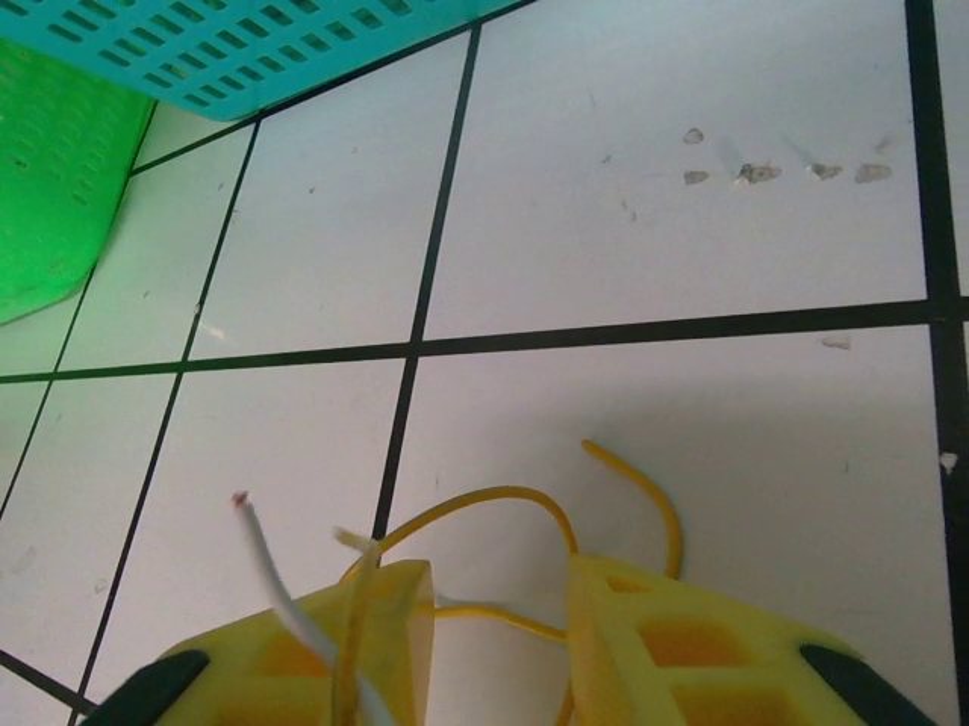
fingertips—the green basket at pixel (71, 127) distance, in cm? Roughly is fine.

approx 26cm

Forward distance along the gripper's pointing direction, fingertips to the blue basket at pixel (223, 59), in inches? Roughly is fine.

About 6in, forward only.

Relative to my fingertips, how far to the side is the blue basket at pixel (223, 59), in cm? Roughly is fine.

Around 8cm left.

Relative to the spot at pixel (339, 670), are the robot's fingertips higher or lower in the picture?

The robot's fingertips are higher in the picture.

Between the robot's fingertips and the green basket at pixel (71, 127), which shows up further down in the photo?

The robot's fingertips are further down in the photo.

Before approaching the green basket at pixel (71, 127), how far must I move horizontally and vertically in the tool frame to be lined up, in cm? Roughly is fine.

It's 17cm left and 5cm up in the gripper's frame.

